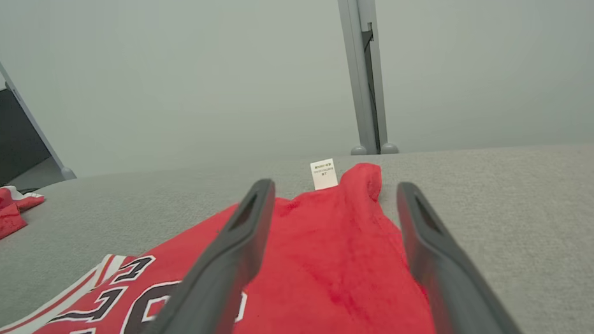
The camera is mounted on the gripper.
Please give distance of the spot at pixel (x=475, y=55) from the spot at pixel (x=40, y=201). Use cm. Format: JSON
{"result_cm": 77.6}
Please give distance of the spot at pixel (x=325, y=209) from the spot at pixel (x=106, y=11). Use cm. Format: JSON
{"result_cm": 74.2}
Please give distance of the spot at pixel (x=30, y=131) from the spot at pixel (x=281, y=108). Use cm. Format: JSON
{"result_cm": 193.2}
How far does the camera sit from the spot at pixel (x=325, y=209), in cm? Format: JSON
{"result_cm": 29.2}
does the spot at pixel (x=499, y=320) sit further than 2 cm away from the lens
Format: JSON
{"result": true}
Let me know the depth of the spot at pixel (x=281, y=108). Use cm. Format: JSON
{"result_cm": 72.3}
